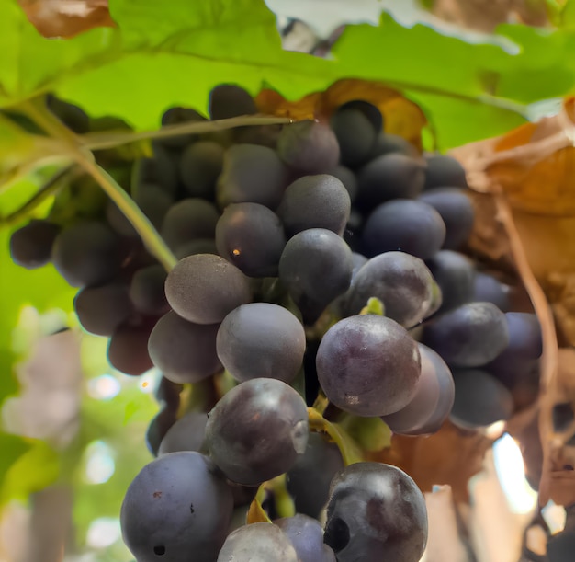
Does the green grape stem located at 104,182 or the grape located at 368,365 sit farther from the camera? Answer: the green grape stem
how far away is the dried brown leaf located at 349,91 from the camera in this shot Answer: 0.209 m
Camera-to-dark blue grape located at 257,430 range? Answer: 0.133 m
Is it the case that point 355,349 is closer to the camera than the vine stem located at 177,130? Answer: yes
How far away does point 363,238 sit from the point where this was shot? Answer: 0.185 m
